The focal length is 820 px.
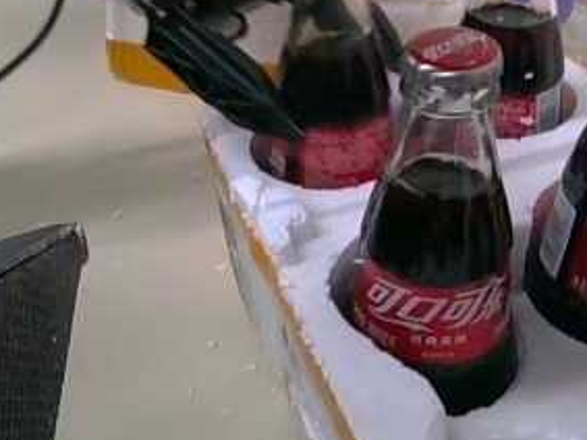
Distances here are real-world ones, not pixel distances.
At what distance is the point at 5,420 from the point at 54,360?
15 mm

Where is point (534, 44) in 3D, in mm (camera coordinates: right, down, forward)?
(99, -72, 340)

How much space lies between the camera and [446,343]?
0.848 feet

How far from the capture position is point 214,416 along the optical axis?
0.361 meters

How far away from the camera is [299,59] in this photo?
30.9cm

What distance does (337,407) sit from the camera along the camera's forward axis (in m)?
0.245

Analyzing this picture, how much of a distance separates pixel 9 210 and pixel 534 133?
0.294 m

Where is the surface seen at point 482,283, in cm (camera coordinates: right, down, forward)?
(5.6, 1.9, 24.9)

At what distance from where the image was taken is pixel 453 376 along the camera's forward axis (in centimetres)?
26.5

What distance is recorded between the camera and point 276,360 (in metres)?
0.338

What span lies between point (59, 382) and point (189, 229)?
36.7 centimetres

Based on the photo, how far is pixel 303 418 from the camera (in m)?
0.306

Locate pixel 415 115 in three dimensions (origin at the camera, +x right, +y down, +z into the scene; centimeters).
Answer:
(3.5, -3.0, 23.3)

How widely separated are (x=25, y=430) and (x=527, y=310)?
247 mm

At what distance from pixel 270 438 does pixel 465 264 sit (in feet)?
0.481

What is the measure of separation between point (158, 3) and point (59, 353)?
0.867 ft

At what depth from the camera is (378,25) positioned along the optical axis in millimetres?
348

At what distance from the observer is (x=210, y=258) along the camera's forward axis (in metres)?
0.434
